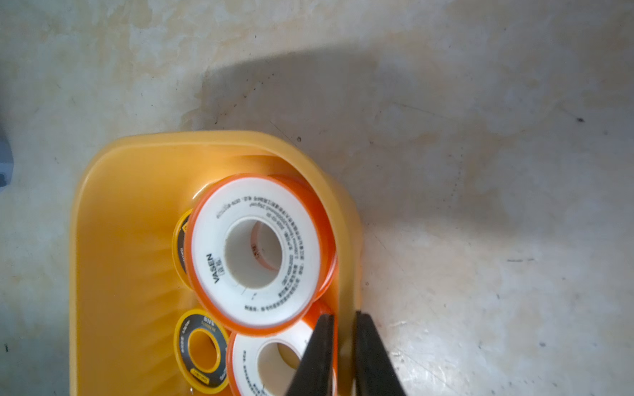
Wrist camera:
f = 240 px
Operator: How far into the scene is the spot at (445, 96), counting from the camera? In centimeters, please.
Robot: 12.9 centimeters.
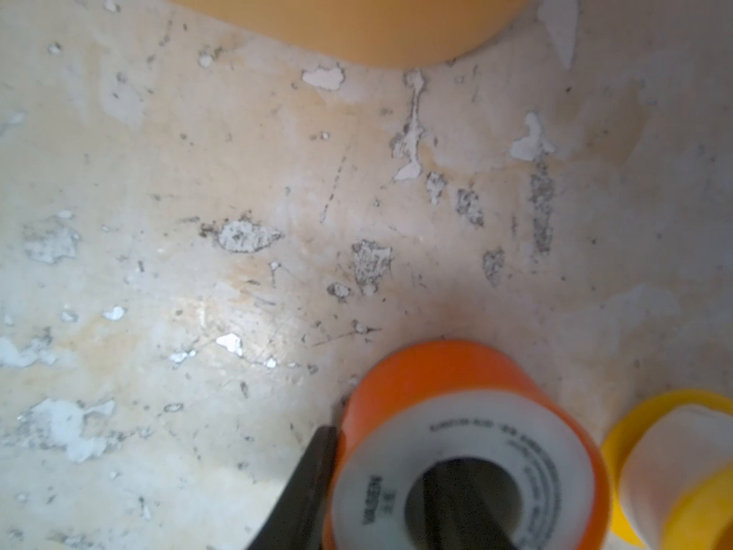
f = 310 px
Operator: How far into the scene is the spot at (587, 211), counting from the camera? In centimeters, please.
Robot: 8.8 centimeters.
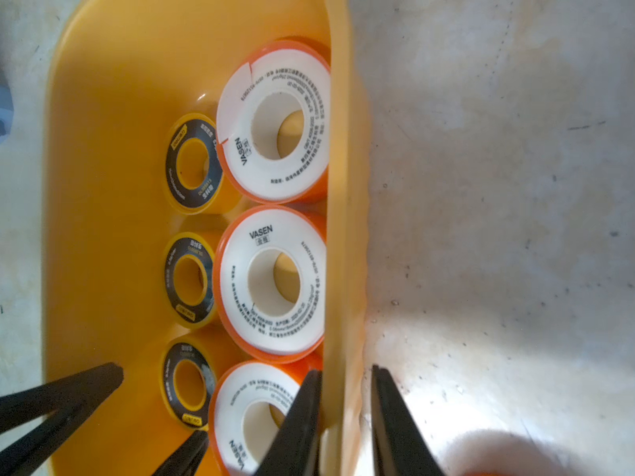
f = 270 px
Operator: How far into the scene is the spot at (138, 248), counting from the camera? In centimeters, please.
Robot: 17.3 centimeters.
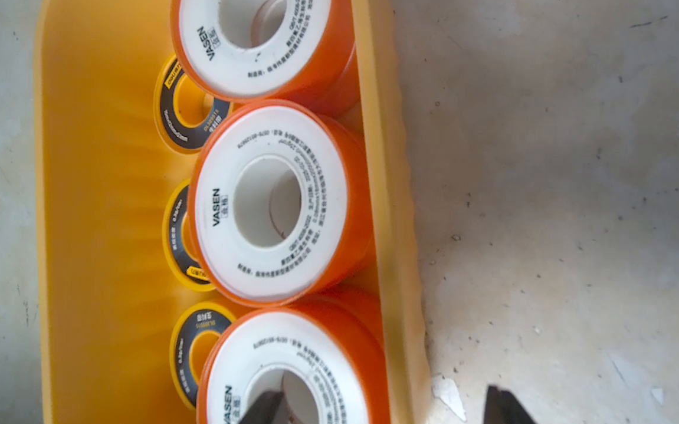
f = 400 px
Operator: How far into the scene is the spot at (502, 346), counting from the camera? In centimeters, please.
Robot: 16.1 centimeters.
